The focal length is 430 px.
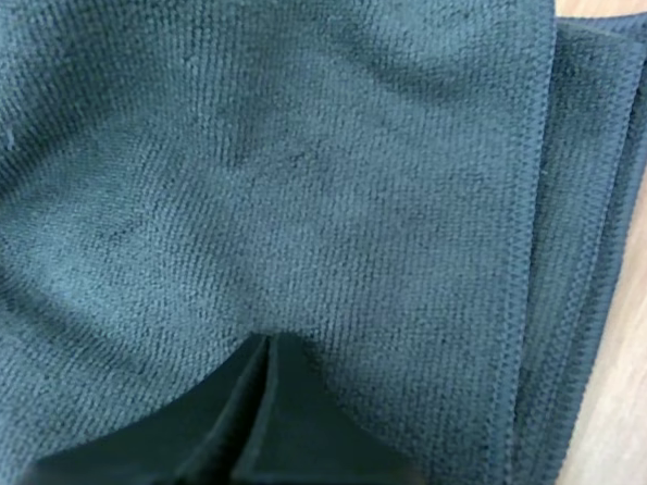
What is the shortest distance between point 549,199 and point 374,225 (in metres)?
0.05

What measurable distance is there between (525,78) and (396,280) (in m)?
0.07

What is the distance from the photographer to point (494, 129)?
12.2 cm

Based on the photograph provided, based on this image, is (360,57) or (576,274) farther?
(360,57)

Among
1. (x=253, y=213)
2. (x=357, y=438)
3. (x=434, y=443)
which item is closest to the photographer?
(x=357, y=438)

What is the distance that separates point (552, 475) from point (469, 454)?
23 millimetres

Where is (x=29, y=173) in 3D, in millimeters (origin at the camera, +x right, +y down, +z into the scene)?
(-94, -22, 133)

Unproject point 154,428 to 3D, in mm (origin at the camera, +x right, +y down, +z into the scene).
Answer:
(-25, 28, 63)

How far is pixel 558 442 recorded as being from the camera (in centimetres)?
10.8

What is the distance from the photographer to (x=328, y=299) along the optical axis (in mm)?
118

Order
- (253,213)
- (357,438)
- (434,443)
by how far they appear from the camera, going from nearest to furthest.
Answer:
1. (357,438)
2. (434,443)
3. (253,213)

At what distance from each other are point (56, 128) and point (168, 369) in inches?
3.32

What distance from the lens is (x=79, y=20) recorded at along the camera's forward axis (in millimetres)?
123

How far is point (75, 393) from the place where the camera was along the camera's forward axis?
118 millimetres

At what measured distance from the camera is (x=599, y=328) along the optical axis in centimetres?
11.1

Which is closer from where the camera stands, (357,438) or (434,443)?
(357,438)

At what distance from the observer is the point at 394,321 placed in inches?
4.56

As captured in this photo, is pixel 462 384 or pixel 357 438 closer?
pixel 357 438

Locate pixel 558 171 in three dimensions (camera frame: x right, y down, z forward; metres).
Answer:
(0.067, -0.020, 0.121)

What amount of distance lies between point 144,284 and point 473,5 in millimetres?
127

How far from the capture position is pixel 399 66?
0.13 m

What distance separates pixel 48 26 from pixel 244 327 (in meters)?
0.10

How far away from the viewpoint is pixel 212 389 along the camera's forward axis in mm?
83
